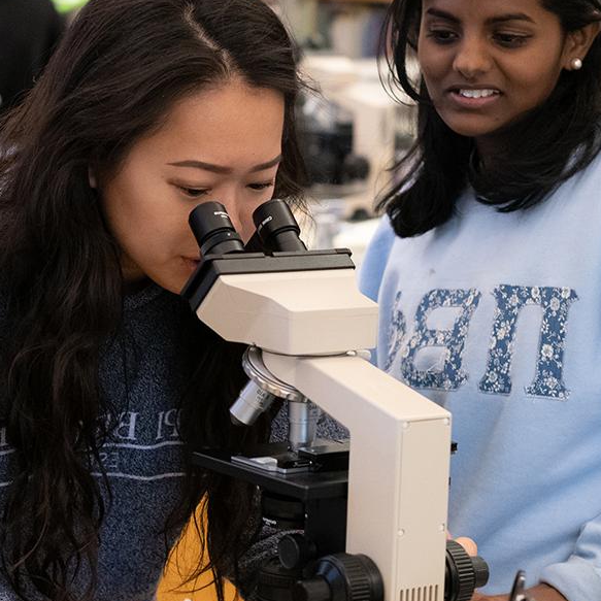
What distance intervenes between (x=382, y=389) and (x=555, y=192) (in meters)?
0.51

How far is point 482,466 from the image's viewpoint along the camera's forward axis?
4.83ft

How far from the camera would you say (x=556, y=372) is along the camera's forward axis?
143 centimetres

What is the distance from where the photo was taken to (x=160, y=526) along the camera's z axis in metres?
1.45

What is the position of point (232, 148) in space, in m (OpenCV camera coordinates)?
(-0.06, -0.13, 1.26)

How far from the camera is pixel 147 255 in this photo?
1.31m

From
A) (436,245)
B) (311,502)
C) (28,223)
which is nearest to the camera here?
(311,502)

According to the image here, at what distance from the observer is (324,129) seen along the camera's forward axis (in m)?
3.92

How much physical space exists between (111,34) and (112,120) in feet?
0.28

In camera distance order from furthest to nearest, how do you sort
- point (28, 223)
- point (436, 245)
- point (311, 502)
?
point (436, 245)
point (28, 223)
point (311, 502)

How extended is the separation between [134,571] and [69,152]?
1.42 ft

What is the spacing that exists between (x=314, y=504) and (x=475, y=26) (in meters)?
0.61

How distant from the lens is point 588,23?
1.51 metres

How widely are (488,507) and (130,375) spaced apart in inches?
15.0

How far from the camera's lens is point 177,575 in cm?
153

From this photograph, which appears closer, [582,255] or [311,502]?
[311,502]

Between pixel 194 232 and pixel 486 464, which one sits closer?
pixel 194 232

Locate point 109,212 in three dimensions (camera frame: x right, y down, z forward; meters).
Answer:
(-0.17, -0.08, 1.34)

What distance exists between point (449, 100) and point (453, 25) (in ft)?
0.25

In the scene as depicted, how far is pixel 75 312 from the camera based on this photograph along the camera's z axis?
4.37 ft

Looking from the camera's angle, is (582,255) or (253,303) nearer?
(253,303)

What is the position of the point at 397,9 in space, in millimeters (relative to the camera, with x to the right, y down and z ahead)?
(105, -316, 1610)

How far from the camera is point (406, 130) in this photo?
3.80 metres
